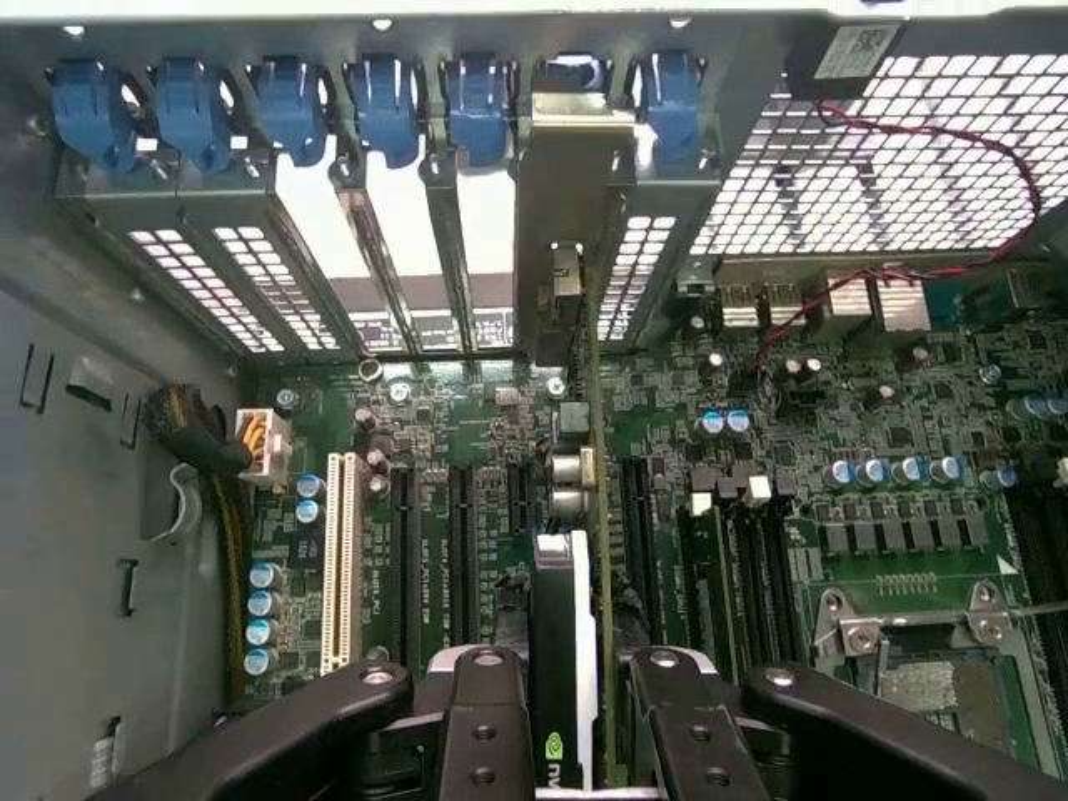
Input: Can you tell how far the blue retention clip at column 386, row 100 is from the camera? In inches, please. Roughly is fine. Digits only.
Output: 5
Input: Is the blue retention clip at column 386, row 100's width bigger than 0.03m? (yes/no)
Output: No.
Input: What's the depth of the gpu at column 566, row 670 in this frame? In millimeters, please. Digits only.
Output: 113
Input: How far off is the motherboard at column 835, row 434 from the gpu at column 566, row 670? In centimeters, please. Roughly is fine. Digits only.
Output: 18
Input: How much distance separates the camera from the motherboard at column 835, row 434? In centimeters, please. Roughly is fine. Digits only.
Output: 25
